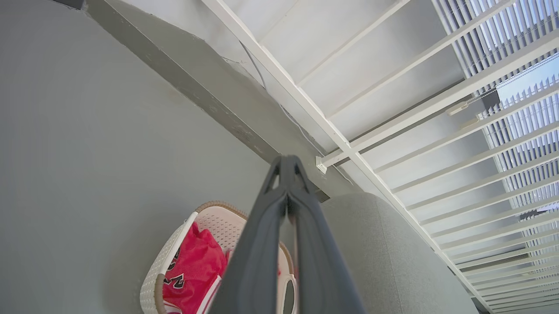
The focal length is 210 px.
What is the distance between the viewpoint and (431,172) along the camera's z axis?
3.501 ft

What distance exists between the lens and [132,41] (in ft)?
1.94

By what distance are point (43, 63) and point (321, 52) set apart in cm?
88.5

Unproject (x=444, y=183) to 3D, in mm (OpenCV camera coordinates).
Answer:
(861, 172, 1086)

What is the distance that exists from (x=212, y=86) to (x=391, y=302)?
75.8cm

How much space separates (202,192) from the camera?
57.5 centimetres

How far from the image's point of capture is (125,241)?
0.40 m

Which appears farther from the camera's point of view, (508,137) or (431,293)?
(508,137)

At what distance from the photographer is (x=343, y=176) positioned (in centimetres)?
119.2

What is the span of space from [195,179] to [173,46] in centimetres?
42.7

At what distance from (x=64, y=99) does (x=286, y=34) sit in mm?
769

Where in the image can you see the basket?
(174,257)

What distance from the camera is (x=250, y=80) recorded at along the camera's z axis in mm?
931

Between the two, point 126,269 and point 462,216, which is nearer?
point 126,269

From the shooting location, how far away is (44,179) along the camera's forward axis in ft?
1.14

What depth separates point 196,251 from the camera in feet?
1.31

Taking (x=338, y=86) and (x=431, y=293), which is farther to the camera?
(x=338, y=86)

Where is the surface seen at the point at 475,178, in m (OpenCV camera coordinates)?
(0.995, 0.143, 1.040)
